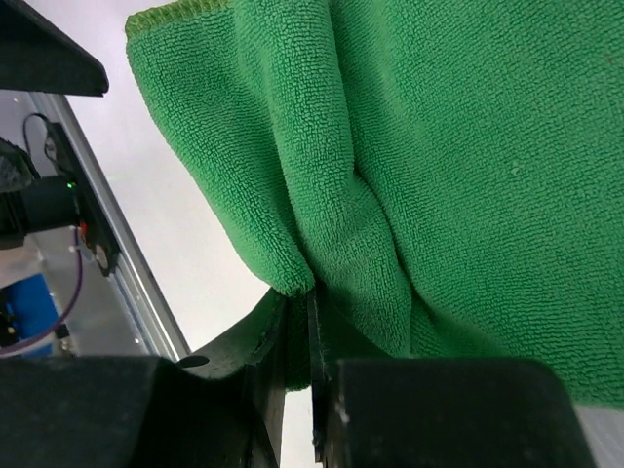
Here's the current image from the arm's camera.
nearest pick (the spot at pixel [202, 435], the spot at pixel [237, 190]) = The spot at pixel [202, 435].
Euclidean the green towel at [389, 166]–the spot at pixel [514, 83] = 4.2 centimeters.
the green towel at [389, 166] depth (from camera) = 12.7 centimeters.
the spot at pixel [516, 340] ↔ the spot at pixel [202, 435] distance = 10.1 centimeters.
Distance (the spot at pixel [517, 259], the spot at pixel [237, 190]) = 8.7 centimeters.
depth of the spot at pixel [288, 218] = 12.8 centimeters.
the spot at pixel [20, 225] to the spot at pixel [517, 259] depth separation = 30.1 centimeters.
